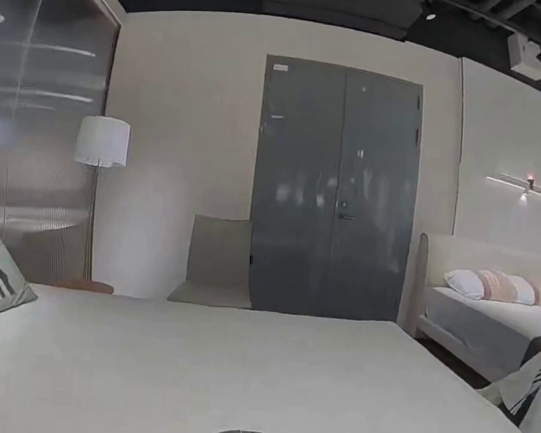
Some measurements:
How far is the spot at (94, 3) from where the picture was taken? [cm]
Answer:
It's about 229.7 centimeters away.
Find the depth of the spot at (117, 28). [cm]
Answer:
About 279.6 centimeters.
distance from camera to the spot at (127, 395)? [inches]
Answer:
Approximately 22.3 inches.
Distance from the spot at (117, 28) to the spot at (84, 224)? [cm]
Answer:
The distance is about 187.7 centimeters.
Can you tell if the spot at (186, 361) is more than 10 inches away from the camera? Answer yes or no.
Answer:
yes
